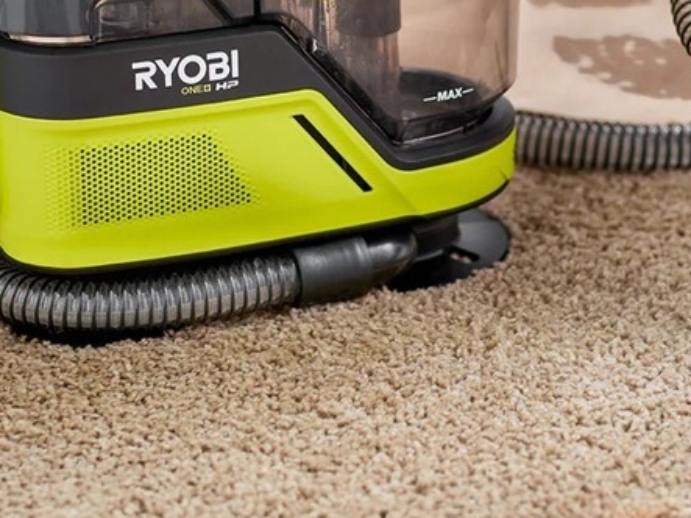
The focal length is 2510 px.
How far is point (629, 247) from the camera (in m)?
1.556
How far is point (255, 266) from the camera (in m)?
1.435
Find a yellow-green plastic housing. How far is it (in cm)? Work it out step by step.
Location: (206, 184)
Endpoints: (0, 194), (510, 170)
Size in pixels = √((510 - 0)² + (194 - 170)²) = 511 px
Real size ≈ 28.6 cm
Distance = focal length · real size / size in pixels = 2510 · 28.6 / 511 = 140.5 cm
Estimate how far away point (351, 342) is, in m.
1.428
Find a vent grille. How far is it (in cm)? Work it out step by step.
Location: (148, 180)
Endpoints: (63, 183), (239, 172)
Size in pixels = √((239 - 63)² + (183 - 172)²) = 176 px
Real size ≈ 9.8 cm
Distance = focal length · real size / size in pixels = 2510 · 9.8 / 176 = 139.8 cm
